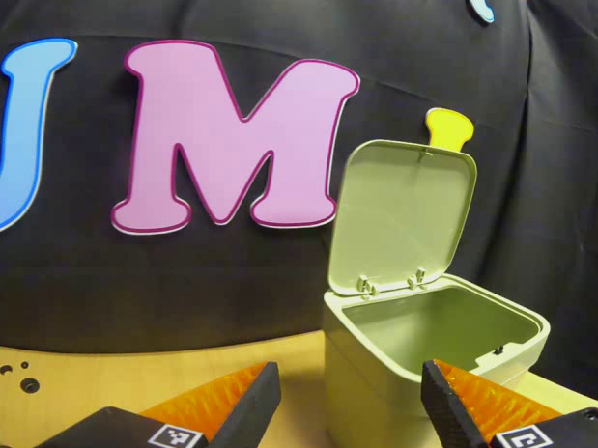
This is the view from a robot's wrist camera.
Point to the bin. (406, 395)
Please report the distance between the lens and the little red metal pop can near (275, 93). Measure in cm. no little red metal pop can visible
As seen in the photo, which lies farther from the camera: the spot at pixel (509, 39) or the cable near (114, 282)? not visible
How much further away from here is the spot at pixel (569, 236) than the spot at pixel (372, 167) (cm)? 31.9
